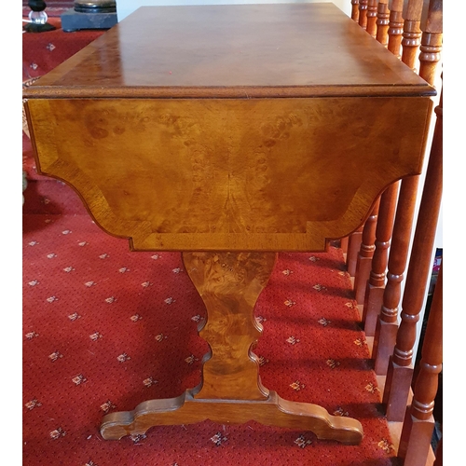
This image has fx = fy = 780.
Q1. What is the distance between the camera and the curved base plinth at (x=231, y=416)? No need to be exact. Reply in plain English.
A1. The distance from the camera to the curved base plinth at (x=231, y=416) is 153 cm.

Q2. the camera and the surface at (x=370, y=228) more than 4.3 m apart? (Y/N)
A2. N.

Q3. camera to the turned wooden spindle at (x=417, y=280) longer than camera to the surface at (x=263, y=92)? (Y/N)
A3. Y.

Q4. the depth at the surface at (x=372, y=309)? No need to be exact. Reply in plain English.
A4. The surface at (x=372, y=309) is at a depth of 178 cm.

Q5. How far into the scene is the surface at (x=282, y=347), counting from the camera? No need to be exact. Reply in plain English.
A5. The depth of the surface at (x=282, y=347) is 177 cm.

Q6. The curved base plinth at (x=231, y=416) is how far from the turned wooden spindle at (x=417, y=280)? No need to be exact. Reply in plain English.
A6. The actual distance between the turned wooden spindle at (x=417, y=280) and the curved base plinth at (x=231, y=416) is close to 44 cm.

